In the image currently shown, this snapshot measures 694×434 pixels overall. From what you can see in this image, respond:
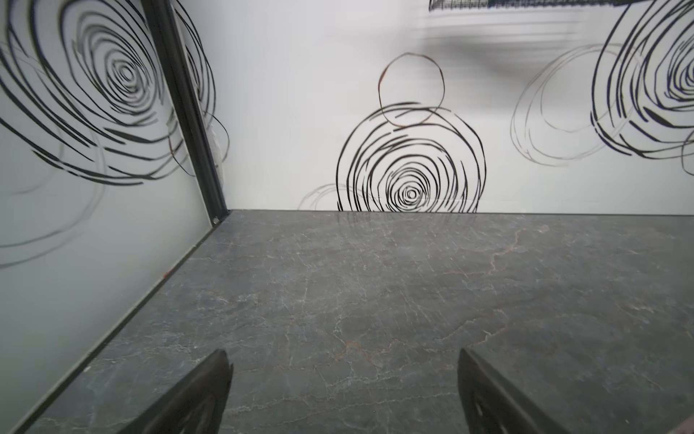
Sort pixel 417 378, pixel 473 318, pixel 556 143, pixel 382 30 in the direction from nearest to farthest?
pixel 417 378 < pixel 473 318 < pixel 382 30 < pixel 556 143

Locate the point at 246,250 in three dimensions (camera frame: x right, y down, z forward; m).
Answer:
(-0.161, 0.045, 0.396)

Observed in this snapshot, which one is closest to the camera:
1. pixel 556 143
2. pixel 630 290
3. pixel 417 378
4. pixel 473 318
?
pixel 417 378

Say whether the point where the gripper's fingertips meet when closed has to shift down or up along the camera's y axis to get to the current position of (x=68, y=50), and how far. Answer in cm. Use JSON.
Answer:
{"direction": "up", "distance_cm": 23.8}

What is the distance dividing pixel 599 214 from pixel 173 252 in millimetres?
815

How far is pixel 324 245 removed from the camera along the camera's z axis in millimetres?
405

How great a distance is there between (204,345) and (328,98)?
1.367ft

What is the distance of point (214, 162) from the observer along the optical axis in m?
0.528

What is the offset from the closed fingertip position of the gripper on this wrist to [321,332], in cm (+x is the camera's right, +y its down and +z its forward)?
(-2.5, 6.4, 17.3)

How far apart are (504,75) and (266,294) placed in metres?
0.517

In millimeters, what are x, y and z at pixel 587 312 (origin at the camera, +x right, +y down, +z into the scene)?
(284, 100, 283)

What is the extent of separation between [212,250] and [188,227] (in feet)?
0.392

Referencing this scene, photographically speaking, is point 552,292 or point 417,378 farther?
point 552,292

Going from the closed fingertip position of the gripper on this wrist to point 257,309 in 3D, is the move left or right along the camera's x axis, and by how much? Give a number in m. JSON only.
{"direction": "left", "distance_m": 0.106}

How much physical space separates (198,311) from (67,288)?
149mm

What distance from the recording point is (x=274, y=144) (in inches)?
19.98

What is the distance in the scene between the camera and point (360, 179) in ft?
1.722

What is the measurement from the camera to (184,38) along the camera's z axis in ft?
1.434

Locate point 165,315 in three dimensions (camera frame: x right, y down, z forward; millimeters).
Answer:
(-215, 106, 290)

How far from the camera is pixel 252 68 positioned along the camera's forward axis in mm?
450

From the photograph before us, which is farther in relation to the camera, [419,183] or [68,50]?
[419,183]

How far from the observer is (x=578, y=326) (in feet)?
0.878

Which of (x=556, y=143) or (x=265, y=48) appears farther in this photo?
(x=556, y=143)

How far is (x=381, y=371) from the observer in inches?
9.08

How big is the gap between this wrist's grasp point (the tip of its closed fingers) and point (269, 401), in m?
0.165

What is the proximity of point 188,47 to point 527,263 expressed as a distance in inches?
26.21

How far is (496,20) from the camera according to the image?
394 millimetres
